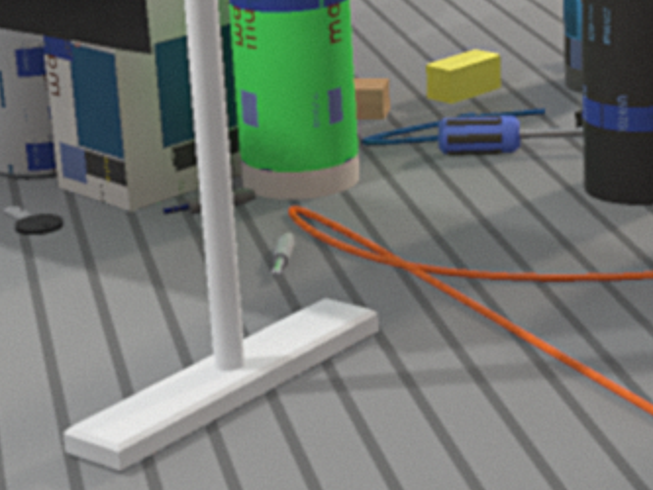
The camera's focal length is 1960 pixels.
Range to the screwdriver at (491,136)?

42.6 inches

Can you tell if point (453,224) is closer to the camera than the block at (463,77)?

Yes

Any idea how far the screwdriver at (491,136) is from the block at (463,77)?

4.8 inches

Can you tell how far point (359,69) is from the camera?

50.4 inches

Estimate the camera's range to point (181,285).

36.7 inches

Does the camera see point (44,49) at a greater distance than point (320,310)?

Yes

i need the depth for point (565,275)

35.6 inches

